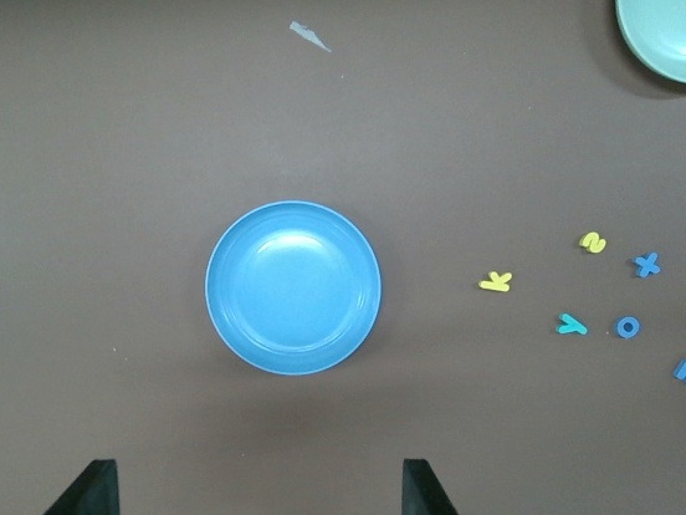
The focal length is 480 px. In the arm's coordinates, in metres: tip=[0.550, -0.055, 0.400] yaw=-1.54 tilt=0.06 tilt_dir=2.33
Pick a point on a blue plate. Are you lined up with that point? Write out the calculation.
Blue plate: at (293, 287)
Spot straight below the gripper: (299, 296)
Error right in the picture ~ -0.006 m
Error up in the picture ~ 0.009 m
Picture right, in the arm's axes = (cos(yaw), sin(yaw)) = (cos(-1.54), sin(-1.54)) = (0.031, -1.000)
Picture up, in the arm's axes = (-sin(yaw), cos(yaw)) = (1.000, 0.031)
Move = error right * picture right + error up * picture up = -0.006 * (0.031, -1.000) + 0.009 * (1.000, 0.031) = (0.009, 0.006) m
Target = tip + move = (0.550, -0.055) + (0.009, 0.006) = (0.559, -0.049) m
Distance to move = sqrt(0.009**2 + 0.006**2) = 0.011 m
Lined up (within 0.02 m)? 0.011 < 0.02, so yes
